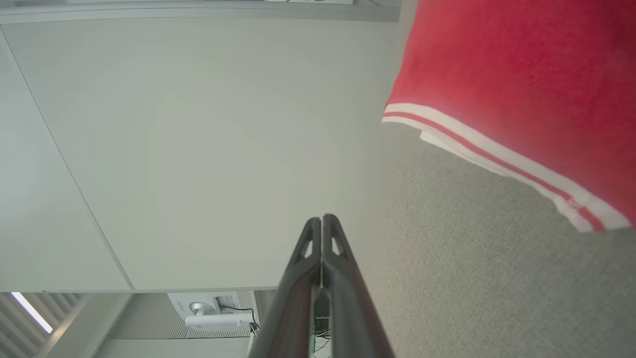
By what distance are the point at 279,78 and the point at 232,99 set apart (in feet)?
0.468

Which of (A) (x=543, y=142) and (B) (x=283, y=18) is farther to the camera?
(B) (x=283, y=18)

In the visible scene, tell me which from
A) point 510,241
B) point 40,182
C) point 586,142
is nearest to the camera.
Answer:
point 586,142

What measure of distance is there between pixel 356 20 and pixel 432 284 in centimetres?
64.2

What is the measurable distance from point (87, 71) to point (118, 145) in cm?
20.2

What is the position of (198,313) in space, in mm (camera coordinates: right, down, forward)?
(-654, 731, 1319)

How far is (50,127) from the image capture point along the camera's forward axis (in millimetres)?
728

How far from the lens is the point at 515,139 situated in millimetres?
118

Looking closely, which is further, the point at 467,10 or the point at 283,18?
the point at 283,18

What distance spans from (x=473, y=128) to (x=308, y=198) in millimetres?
736

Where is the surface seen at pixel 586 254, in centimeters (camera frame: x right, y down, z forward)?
(13.3, 3.7, 11.8)

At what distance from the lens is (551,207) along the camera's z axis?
0.137 m

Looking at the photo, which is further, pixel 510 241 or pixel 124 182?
pixel 124 182

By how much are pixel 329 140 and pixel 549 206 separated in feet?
2.156

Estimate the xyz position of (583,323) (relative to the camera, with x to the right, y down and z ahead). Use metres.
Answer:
(0.134, 0.073, 0.116)

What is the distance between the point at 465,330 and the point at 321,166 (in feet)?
2.115

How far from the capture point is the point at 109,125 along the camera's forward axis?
0.731m

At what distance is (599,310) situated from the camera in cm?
10.9

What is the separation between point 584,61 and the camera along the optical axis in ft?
0.300

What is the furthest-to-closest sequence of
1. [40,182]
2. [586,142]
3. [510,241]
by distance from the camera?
1. [40,182]
2. [510,241]
3. [586,142]

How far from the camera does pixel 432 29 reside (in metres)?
0.155

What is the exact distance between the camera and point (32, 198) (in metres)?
0.796

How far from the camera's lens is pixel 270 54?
67.5 cm
